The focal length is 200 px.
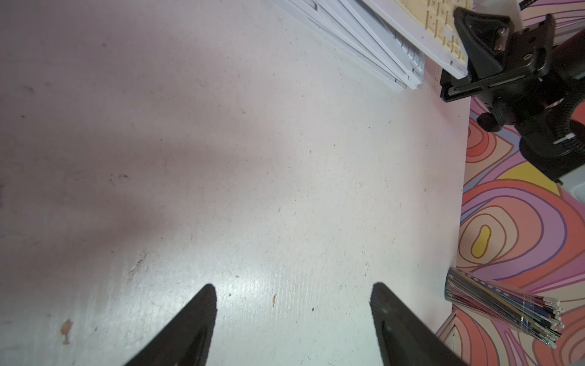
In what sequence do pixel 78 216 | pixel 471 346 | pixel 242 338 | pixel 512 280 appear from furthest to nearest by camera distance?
pixel 471 346
pixel 512 280
pixel 242 338
pixel 78 216

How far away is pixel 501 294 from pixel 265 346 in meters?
0.57

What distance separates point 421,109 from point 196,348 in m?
0.42

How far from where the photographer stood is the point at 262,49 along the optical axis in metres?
0.15

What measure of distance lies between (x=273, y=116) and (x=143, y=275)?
0.414 ft

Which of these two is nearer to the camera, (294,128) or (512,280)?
(294,128)

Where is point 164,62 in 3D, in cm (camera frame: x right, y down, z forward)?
(-7.1, -6.1, 11.3)

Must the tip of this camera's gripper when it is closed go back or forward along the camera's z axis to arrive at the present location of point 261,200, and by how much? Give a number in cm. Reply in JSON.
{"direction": "forward", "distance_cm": 6.3}

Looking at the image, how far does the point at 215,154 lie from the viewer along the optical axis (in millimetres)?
133

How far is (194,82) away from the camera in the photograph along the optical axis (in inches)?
4.85

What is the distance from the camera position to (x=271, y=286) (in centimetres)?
16.8

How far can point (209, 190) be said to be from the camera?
0.434 feet

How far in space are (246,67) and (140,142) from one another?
0.269ft

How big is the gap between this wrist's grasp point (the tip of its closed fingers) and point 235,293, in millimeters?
73

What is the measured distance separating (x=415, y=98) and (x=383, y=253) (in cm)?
23.8

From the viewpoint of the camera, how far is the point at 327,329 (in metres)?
0.22

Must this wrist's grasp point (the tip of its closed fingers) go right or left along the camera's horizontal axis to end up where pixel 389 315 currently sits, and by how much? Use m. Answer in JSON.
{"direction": "right", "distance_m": 0.037}

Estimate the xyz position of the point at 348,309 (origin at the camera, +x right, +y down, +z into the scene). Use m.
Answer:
(0.066, 0.144, 0.244)

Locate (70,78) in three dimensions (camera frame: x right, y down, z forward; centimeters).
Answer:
(-9.9, -4.2, 9.1)

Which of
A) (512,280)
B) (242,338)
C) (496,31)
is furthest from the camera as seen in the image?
(512,280)

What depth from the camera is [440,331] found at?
513mm

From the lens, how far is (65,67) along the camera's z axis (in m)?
0.09

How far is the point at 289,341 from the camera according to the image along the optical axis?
7.32 inches

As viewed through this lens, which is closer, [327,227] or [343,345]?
[327,227]

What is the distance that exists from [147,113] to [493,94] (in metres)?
0.39

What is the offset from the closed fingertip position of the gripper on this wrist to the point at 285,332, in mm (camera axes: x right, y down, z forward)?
(-7, 77, 87)
